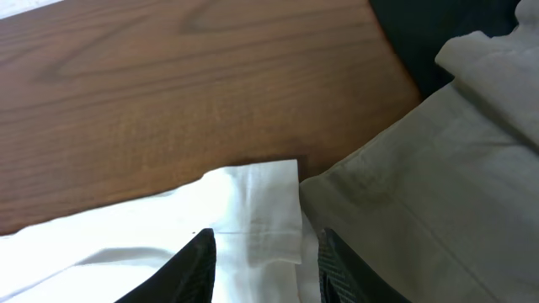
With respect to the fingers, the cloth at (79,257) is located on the left.
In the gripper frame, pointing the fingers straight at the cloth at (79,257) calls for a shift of 110 millimetres left and 52 millimetres down.
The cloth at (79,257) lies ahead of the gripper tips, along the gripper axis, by 45 millimetres.
